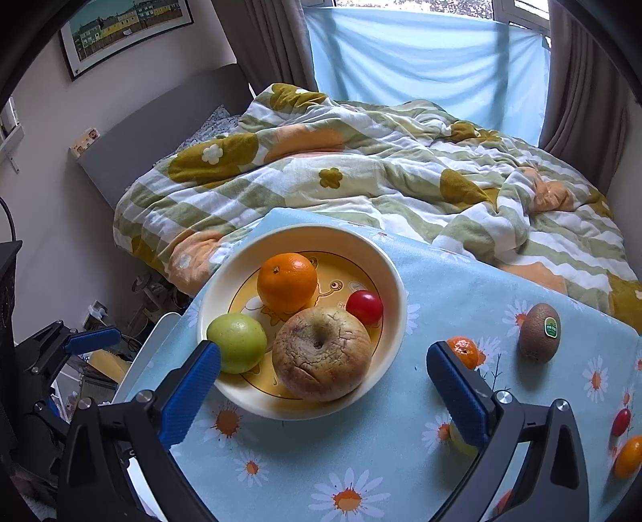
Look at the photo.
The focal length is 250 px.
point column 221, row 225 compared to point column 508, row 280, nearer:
Point column 508, row 280
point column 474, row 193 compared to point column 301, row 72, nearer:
Point column 474, row 193
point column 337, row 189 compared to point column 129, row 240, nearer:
Point column 337, row 189
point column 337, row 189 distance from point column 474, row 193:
14.5 in
